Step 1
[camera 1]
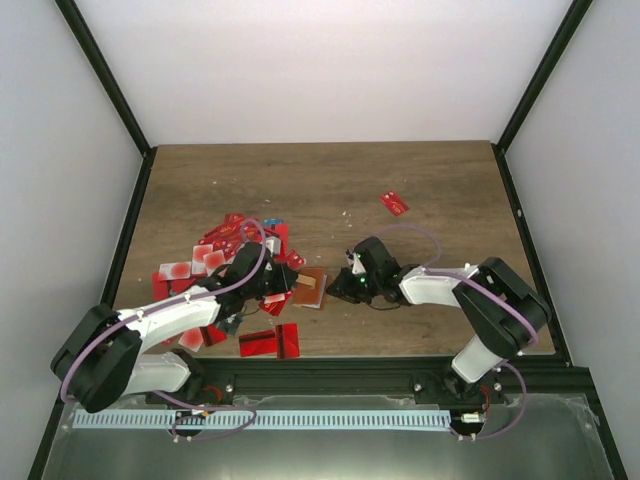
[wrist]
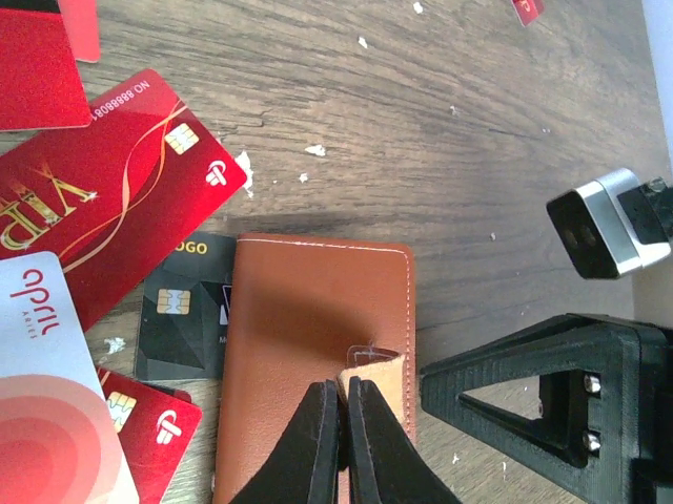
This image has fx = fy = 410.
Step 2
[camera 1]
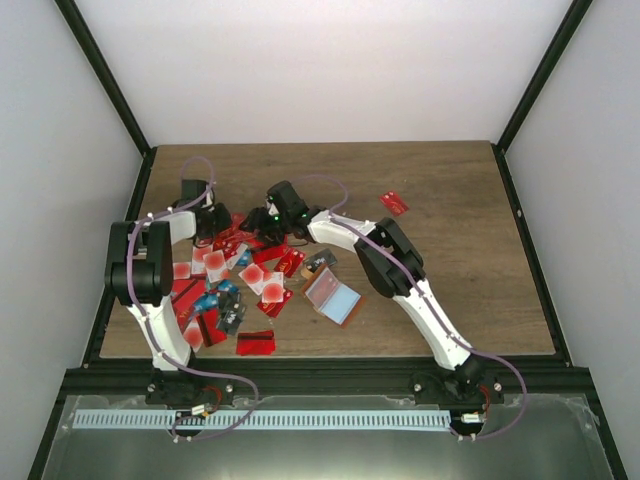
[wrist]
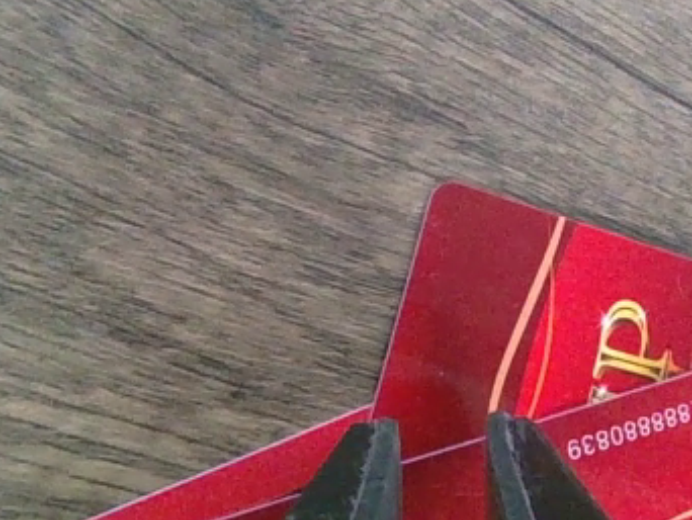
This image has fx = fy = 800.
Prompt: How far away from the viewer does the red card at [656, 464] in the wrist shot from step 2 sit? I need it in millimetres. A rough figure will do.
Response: I'd estimate 110 mm.

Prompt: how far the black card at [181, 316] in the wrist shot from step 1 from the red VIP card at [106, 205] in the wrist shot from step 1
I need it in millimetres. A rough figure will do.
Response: Best guess: 45 mm.

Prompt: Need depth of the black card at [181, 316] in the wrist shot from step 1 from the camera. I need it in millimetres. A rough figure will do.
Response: About 147 mm from the camera.

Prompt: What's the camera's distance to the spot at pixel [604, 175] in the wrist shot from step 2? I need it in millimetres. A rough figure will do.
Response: 110 mm, roughly.

